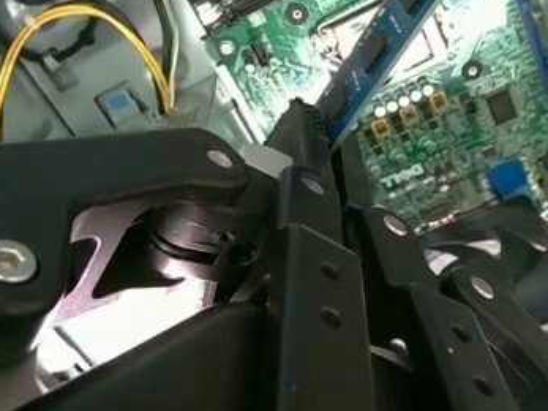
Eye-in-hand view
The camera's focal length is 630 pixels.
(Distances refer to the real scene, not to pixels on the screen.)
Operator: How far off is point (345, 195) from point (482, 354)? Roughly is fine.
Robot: 2 inches
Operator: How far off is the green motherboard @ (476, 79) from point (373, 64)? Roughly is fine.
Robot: 9 inches
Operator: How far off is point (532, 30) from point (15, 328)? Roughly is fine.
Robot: 13 inches
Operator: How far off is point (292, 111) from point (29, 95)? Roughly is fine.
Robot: 10 inches
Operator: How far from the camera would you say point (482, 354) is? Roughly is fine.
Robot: 4 inches
